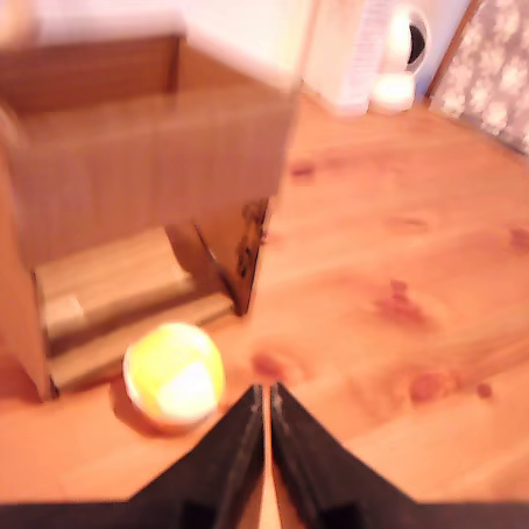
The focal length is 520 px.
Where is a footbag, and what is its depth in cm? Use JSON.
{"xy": [174, 373], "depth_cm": 29.0}
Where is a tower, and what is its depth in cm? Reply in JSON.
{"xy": [107, 187], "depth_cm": 23.8}
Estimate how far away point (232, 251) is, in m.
0.362
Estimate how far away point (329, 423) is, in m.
0.321
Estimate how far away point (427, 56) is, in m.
0.716
